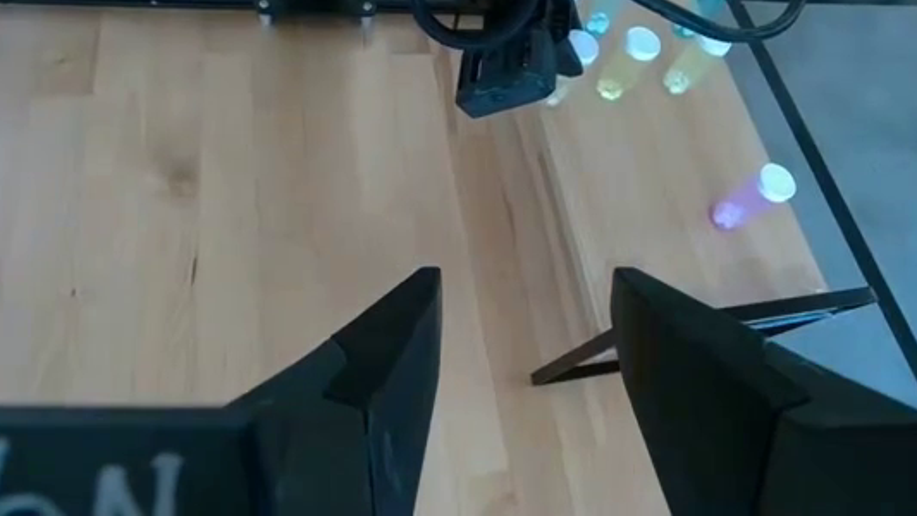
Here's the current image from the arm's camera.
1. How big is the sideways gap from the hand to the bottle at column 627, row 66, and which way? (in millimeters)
111 mm to the right
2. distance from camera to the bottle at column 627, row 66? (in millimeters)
418 mm
